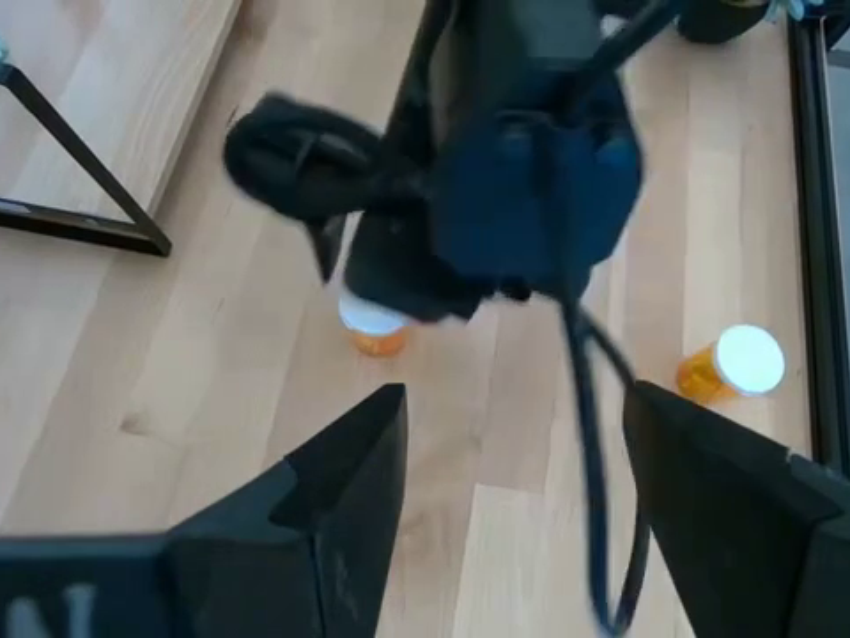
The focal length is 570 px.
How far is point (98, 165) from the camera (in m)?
0.311
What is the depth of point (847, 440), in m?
0.407
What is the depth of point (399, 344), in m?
0.398
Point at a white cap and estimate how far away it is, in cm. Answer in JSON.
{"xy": [746, 353], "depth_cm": 36.5}
